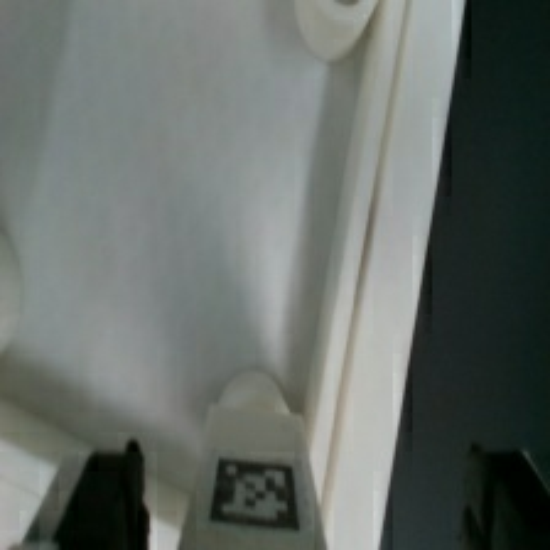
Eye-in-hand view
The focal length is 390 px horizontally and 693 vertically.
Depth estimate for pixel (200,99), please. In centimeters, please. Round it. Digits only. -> 16
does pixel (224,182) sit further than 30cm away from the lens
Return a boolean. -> False
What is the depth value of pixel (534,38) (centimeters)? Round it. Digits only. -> 18
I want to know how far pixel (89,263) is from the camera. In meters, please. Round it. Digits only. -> 0.16
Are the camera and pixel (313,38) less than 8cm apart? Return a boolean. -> False
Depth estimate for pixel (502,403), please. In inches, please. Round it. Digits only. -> 7
